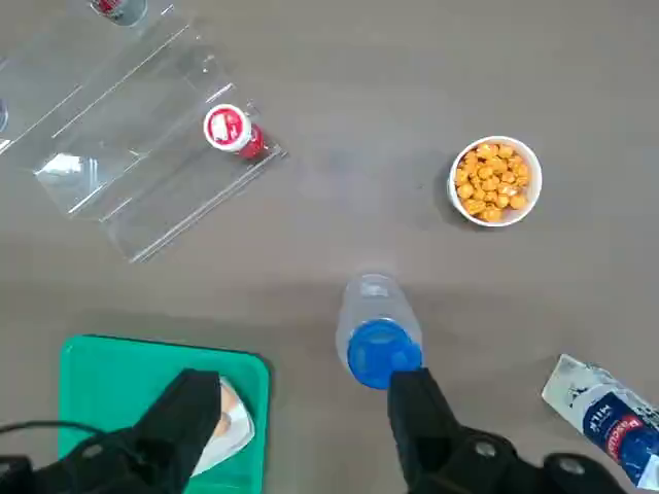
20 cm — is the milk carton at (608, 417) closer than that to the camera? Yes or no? No.
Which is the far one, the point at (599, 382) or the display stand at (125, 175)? The display stand at (125, 175) sits farther back.
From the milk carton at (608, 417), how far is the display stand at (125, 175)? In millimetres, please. That's roughly 728 mm.
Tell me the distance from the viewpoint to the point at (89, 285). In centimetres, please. Looks like 63.4 cm.
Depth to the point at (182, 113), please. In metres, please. It's roughly 0.597 m from the lens.
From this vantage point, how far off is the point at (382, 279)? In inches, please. About 22.4 in.
